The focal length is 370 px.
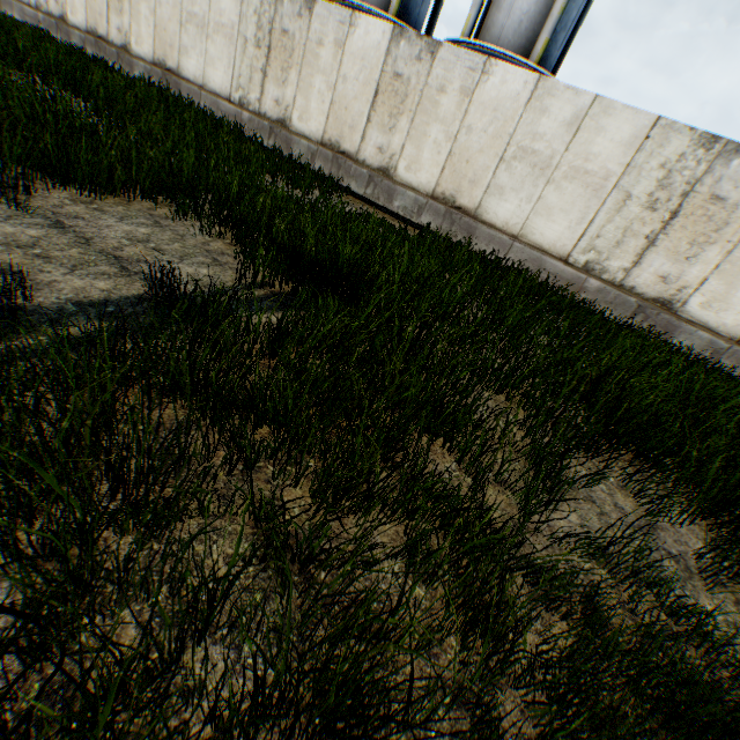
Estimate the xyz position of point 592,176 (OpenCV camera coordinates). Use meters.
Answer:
(4.69, -4.08, 7.80)

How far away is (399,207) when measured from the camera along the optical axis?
9.95 meters

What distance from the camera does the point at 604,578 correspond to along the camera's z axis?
86.7 inches

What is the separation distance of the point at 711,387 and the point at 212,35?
15145mm

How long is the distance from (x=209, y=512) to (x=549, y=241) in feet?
29.9

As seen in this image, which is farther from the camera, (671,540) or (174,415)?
(671,540)

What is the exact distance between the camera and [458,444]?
2.73m

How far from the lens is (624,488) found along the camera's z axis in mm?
3350

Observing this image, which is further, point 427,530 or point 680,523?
point 680,523

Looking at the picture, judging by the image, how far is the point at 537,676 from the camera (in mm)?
1763

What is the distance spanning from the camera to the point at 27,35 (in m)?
11.9

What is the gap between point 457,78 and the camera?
839 centimetres

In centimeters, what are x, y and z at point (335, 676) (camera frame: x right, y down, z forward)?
(-11, 95, 114)

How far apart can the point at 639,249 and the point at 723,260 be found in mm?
1405

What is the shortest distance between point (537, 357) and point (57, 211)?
531 cm

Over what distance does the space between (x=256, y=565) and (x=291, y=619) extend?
0.92 ft

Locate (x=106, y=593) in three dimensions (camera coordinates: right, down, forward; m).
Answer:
(-1.03, 0.87, 1.45)

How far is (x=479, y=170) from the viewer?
878 centimetres

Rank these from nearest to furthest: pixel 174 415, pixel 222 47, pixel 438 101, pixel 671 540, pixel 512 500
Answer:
pixel 174 415 → pixel 512 500 → pixel 671 540 → pixel 438 101 → pixel 222 47

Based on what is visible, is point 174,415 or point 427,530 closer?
point 427,530

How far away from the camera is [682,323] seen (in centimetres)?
783

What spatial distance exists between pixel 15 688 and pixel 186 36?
1601cm

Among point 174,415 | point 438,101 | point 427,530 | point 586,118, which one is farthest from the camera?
point 438,101
